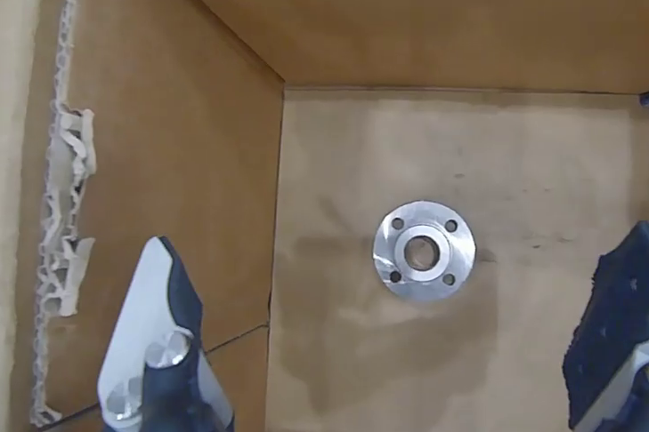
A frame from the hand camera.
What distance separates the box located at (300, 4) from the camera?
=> around 6.4 in
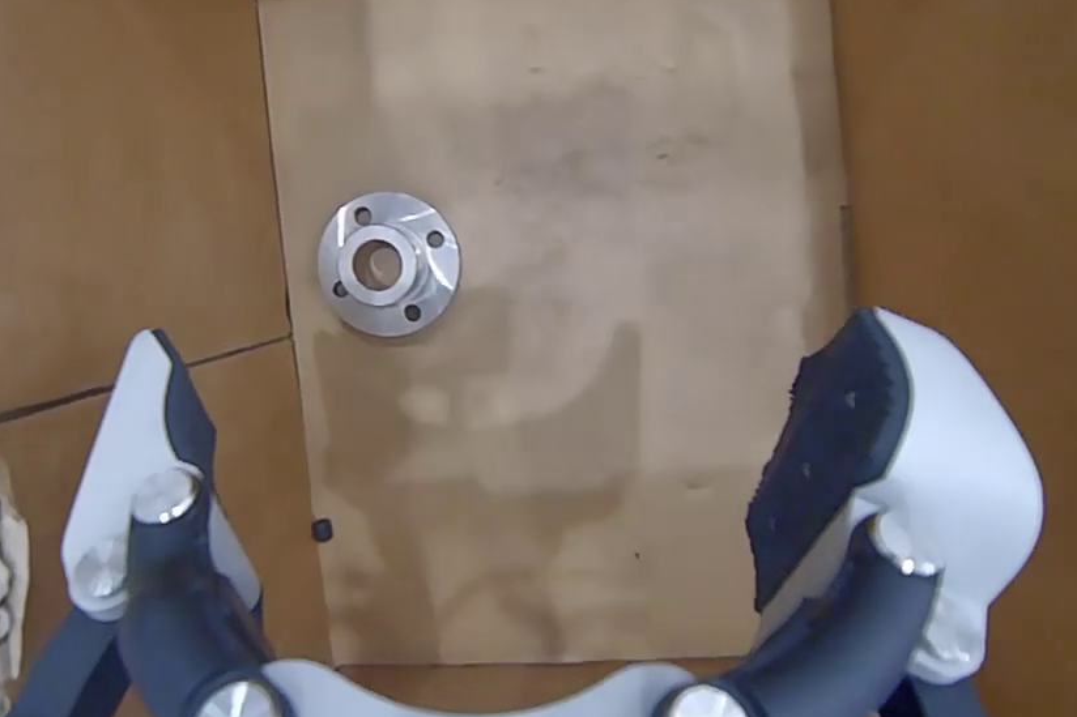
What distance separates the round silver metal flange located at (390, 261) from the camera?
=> around 9.6 in
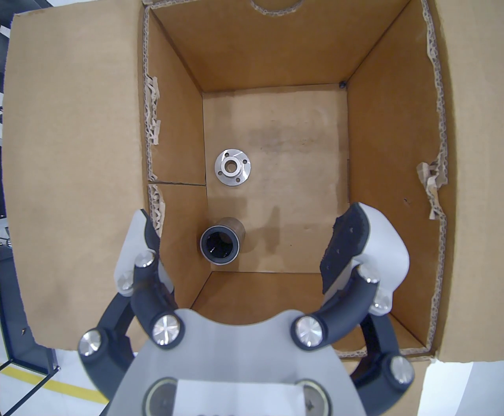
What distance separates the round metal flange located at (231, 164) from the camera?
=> around 11.4 in
